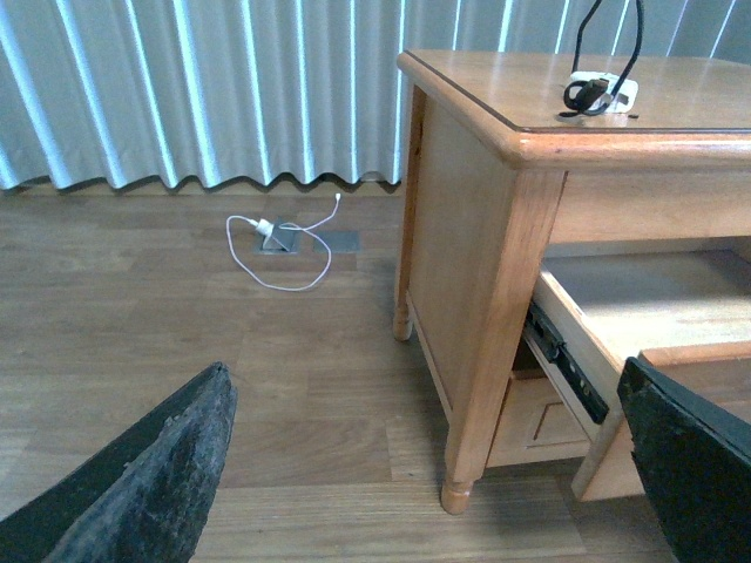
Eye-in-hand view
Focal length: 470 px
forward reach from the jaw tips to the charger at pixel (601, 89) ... 11.5 inches.
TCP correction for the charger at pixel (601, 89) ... Right by 6.2 inches, up by 1.0 inches.
